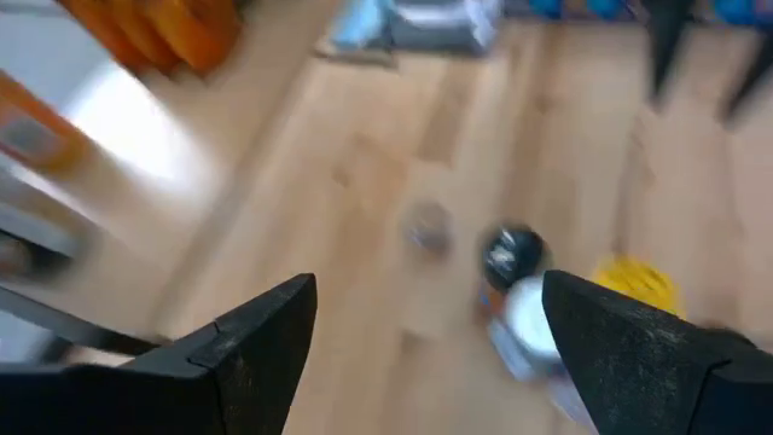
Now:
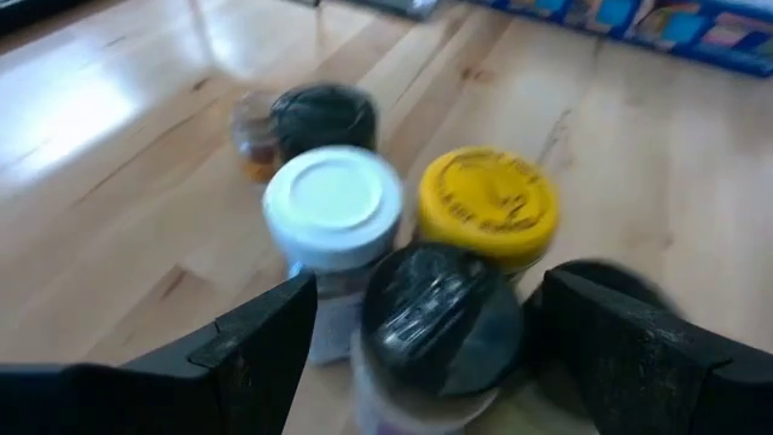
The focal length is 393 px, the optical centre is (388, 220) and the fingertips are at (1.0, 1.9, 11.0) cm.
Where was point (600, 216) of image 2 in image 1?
[684, 225]
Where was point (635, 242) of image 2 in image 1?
[716, 240]
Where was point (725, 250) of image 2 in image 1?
out of view
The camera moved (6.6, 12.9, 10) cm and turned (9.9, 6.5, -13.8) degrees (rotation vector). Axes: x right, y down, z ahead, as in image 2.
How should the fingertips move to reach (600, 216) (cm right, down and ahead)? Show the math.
Match in image 1: (684, 225)
Lens distortion: small
With the camera's turn undone = (684, 225) rotated by (-9.9, -6.5, 13.8) degrees = (611, 353)
Disparity in y = 353 - 216 = 137 px
Pixels from centre = 353 - 220 = 133 px
Depth = (focal length × move down - pixels from centre × move ahead) / disparity = (393 × 12.9 - 133 × 10) / 137 = (5069.7 - 1330) / 137 = 3739.7 / 137 = 27.3 cm
Right of the camera ≈ 14.9 cm
Down from the camera ≈ -0.3 cm
Offset = (right, down, depth) - fingertips = (14.9, -0.3, 27.3) - (1.0, 1.9, 11.0) = (13.9, -2.2, 16.3) cm
Would closing now pinch that exact spot? no
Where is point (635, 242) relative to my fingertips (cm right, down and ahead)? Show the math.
Match in image 1: (716, 240)
Lens distortion: small
With the camera's turn undone = (716, 240) rotated by (-9.9, -6.5, 13.8) degrees = (637, 374)
Disparity in y = 374 - 242 = 132 px
Pixels from centre = 374 - 220 = 154 px
Depth = (focal length × move down - pixels from centre × move ahead) / disparity = (393 × 12.9 - 154 × 10) / 132 = (5069.7 - 1540) / 132 = 3529.7 / 132 = 26.7 cm
Right of the camera ≈ 17.0 cm
Down from the camera ≈ 1.5 cm
Offset = (right, down, depth) - fingertips = (17.0, 1.5, 26.7) - (1.0, 1.9, 11.0) = (16.0, -0.4, 15.7) cm
Would closing now pinch that exact spot? no
